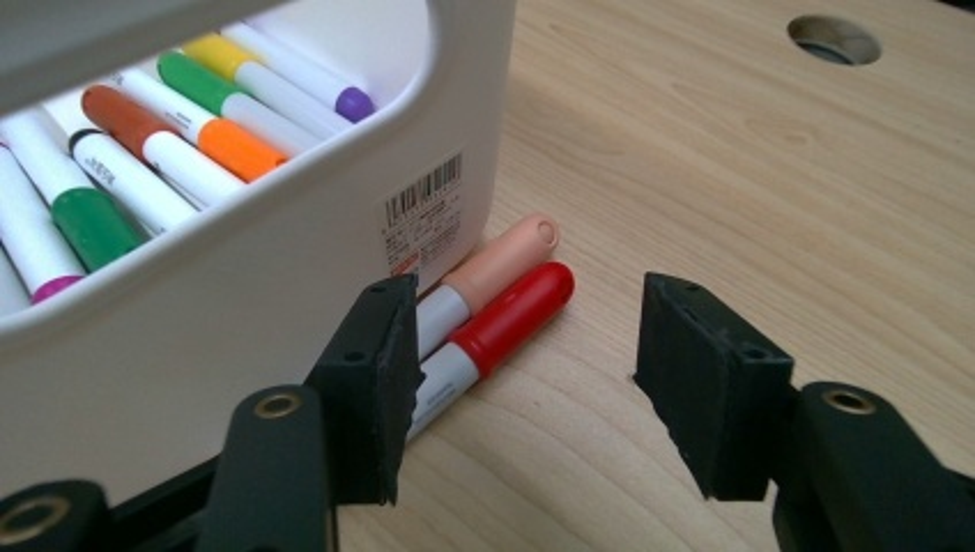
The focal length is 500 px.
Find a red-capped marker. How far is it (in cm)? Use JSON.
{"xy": [479, 346], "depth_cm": 14.6}
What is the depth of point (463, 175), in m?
0.128
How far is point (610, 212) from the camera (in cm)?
19.7
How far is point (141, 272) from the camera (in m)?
0.075
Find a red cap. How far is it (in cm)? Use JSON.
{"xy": [525, 304], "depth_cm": 15.5}
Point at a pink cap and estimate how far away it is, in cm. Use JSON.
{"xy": [516, 251], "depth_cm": 16.5}
